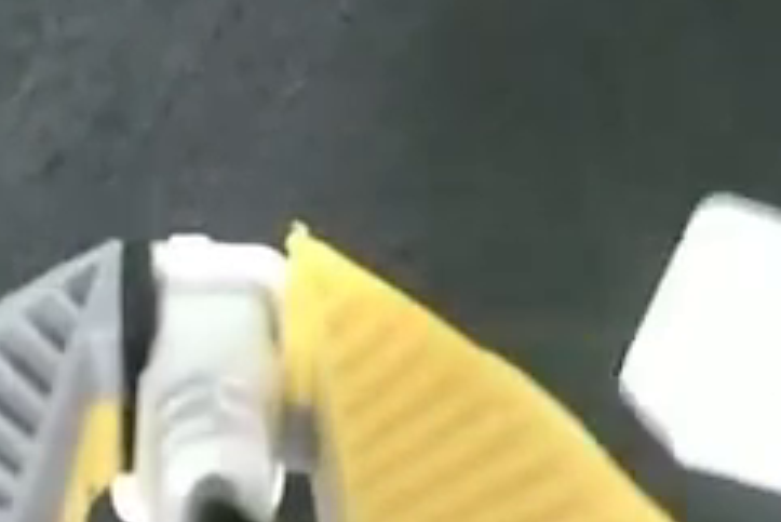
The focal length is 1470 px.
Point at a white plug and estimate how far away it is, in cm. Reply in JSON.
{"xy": [209, 403], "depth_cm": 11.7}
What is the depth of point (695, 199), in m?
0.195
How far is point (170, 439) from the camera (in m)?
0.115
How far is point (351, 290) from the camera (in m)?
0.125
